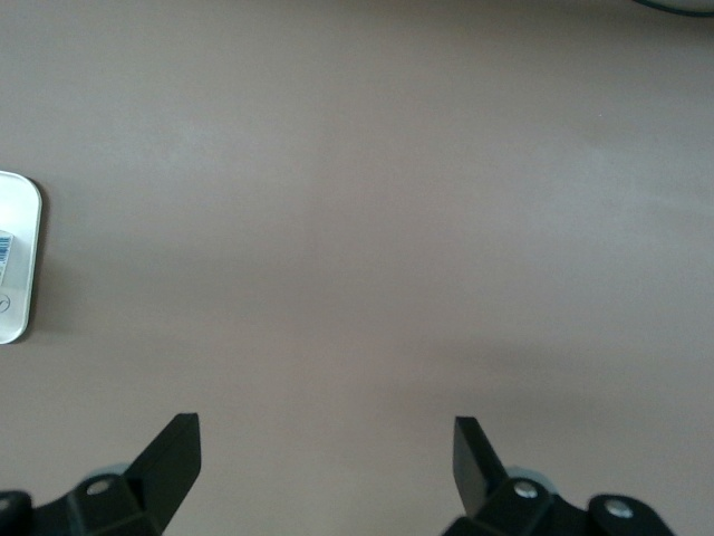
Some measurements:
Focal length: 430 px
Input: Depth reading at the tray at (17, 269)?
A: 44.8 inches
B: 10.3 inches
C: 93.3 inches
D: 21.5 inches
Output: D
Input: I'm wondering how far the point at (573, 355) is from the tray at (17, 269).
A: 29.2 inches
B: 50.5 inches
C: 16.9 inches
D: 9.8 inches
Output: A
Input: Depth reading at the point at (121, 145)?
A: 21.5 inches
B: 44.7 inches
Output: A
